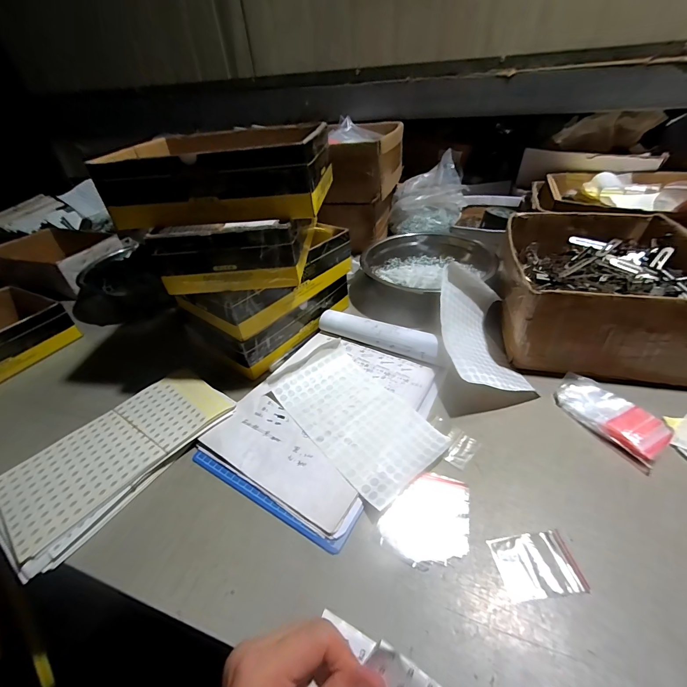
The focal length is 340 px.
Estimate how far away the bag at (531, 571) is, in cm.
30.7
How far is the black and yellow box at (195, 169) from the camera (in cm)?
44.4
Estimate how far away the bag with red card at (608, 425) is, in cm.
41.6
